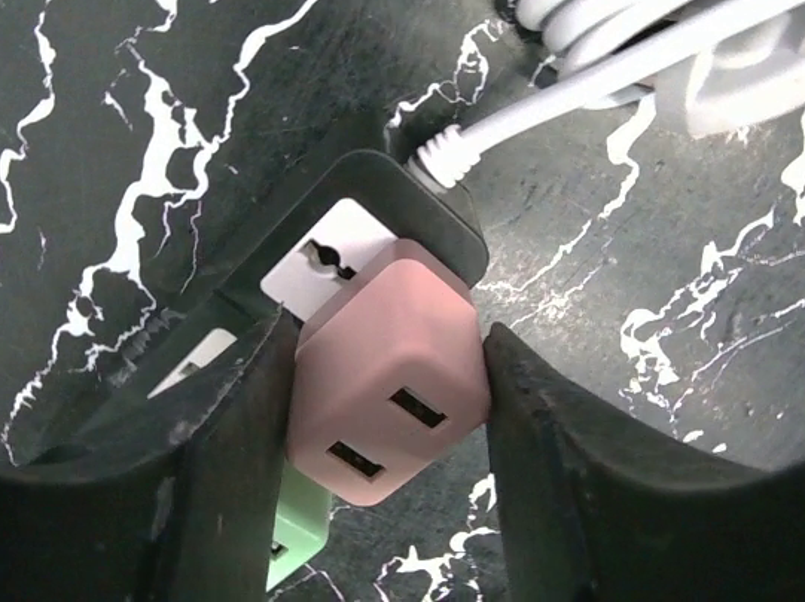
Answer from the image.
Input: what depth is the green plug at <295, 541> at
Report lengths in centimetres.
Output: 14.3 centimetres
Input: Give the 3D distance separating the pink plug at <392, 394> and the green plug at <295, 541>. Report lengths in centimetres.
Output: 5.1 centimetres
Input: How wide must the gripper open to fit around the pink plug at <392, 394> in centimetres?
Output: 4.9 centimetres
